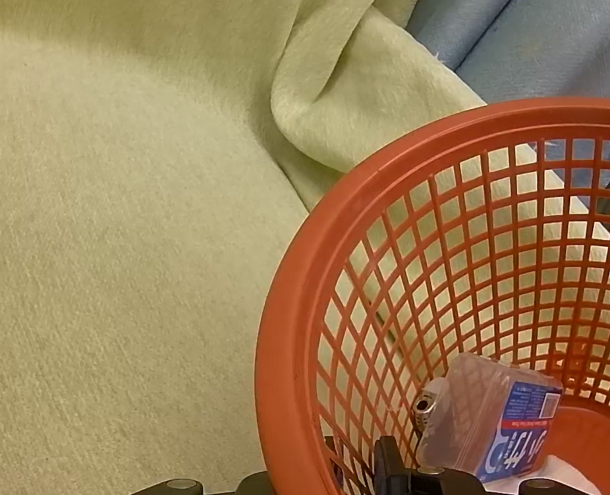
**Which one is less deep in the scene, the spot at pixel (338,3) or the orange basket at (290,333)?
1: the orange basket at (290,333)
2: the spot at pixel (338,3)**
1

**Camera distance of the spot at pixel (35,366)?
1: 169 mm
2: 82 mm
3: 40 mm**
1

**How far is it from the spot at pixel (1,270) over to the orange basket at (290,333)?
1: 150 mm
2: 261 mm**
1

**Let me know whether the spot at pixel (13,428) is farther from the camera than 200 mm.
1: Yes
2: No**
2

**Give me the depth of the spot at pixel (197,34).
1: 1706 mm
2: 410 mm
3: 659 mm
4: 1061 mm**
2

**The spot at pixel (1,270) and the spot at pixel (163,79): which of them is farther from the lens?
1: the spot at pixel (163,79)
2: the spot at pixel (1,270)**
1

**Is the camera more than 600 mm away from the spot at pixel (540,60)?
1: Yes
2: No**
2

